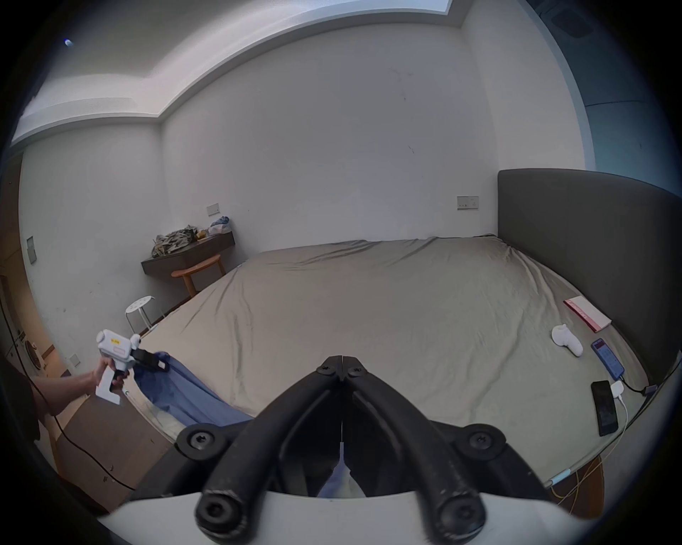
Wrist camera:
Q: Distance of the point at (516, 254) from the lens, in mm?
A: About 891 mm
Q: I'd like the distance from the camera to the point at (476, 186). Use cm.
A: About 116.1 cm
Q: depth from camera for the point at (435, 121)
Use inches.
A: About 41.2 in
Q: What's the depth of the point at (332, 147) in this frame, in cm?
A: About 127.3 cm
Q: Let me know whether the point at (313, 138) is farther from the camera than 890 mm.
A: Yes
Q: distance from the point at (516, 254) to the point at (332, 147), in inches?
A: About 55.3 in
